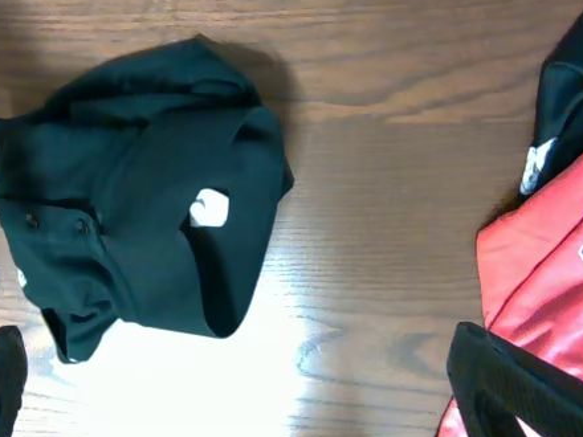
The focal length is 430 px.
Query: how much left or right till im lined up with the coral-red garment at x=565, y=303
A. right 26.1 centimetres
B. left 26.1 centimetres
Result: A.
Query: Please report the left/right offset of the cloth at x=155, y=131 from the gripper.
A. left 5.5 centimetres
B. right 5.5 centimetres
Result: A.
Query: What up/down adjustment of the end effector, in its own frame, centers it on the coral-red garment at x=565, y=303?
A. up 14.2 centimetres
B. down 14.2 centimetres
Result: B.
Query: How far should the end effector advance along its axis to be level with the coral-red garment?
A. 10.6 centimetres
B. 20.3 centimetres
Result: B.
